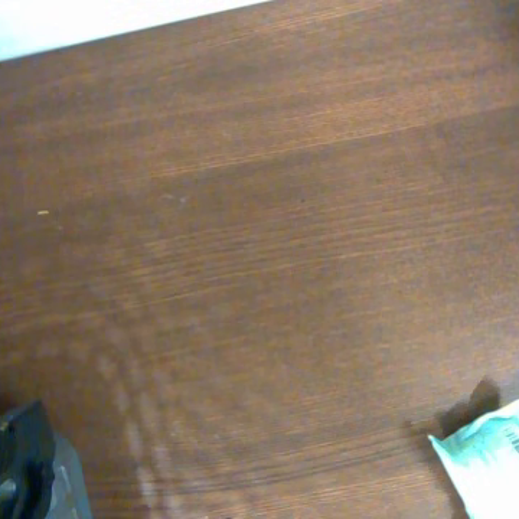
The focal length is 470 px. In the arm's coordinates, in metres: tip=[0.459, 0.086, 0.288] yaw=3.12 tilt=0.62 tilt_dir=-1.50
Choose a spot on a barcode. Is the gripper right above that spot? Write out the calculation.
Barcode: pixel (515, 440)
Where the gripper would land: (311, 358)
Offset right in the image ≈ 0.151 m
Offset up in the image ≈ -0.057 m
Image right, in the arm's axes = (cos(yaw), sin(yaw)) = (cos(3.12), sin(3.12)) = (-1.000, 0.022)
Image up, in the arm's axes = (-sin(yaw), cos(yaw)) = (-0.022, -1.000)
Move = offset right * image right + offset up * image up = 0.151 * (-1.000, 0.022) + (-0.057) * (-0.022, -1.000) = (-0.150, 0.060) m
Target = tip + move = (0.459, 0.086) + (-0.150, 0.060) = (0.309, 0.146) m
Distance to move = sqrt((-0.150)^2 + 0.060^2) = 0.162 m
Lined up (within 0.02 m)? 0.162 >= 0.02, so no
